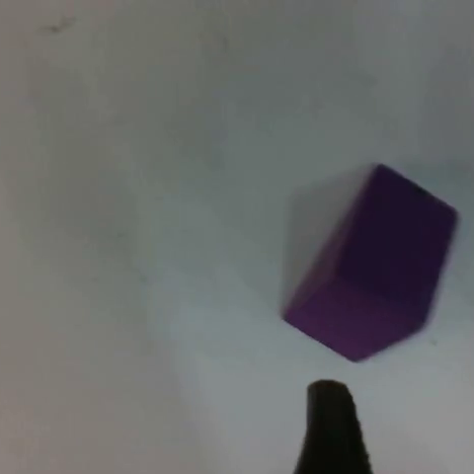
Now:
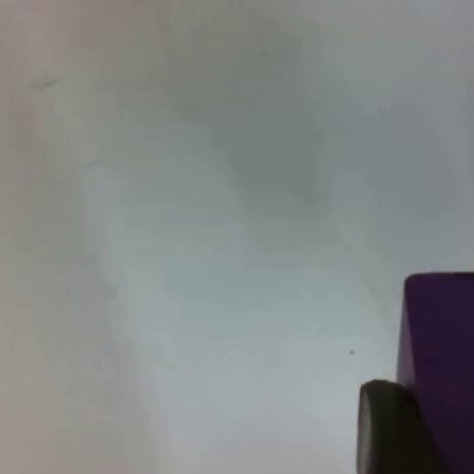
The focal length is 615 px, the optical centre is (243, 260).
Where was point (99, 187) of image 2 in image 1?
[147, 157]
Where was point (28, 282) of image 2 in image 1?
[72, 263]
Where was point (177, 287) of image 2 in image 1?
[235, 270]
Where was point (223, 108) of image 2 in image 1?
[288, 62]
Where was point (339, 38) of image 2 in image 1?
out of view
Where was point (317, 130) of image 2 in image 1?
[401, 84]
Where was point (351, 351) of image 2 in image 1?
[436, 346]
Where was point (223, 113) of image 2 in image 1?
[288, 68]
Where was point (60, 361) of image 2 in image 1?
[107, 350]
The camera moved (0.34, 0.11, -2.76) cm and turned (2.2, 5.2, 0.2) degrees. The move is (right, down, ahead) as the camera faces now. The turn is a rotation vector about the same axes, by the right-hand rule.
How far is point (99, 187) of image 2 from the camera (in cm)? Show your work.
Same point in image 1: (147, 157)
Lens distortion: small
With the camera's turn undone = (147, 157) rotated by (-2.2, -5.2, -0.2) degrees = (89, 180)
Disparity in x = 89 - 99 = -10 px
Pixels from centre = 89 - 243 = -154 px
Depth = (focal length * move right - pixels from centre * move ahead) / disparity = (615 * 0.34 - (-154) * (-2.76)) / (-10) = (209.1 - 425.04) / (-10) = -215.94 / (-10) = 21.6 cm
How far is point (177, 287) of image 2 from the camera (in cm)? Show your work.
Same point in image 1: (235, 270)
Lens distortion: small
With the camera's turn undone = (235, 270) rotated by (-2.2, -5.2, -0.2) degrees = (179, 294)
Disparity in y = 294 - 287 = 7 px, too small to triangulate
Depth: about 22.4 cm
